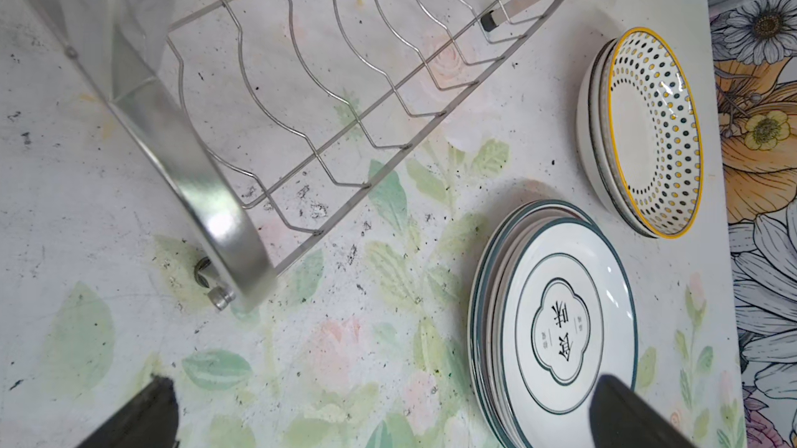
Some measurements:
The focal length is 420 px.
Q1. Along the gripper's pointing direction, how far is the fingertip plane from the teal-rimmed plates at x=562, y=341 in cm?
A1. 19.0cm

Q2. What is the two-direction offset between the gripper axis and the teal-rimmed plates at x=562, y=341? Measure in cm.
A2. 14.6cm right and 19.4cm down

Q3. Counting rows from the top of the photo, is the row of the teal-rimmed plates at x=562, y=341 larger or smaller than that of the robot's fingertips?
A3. smaller

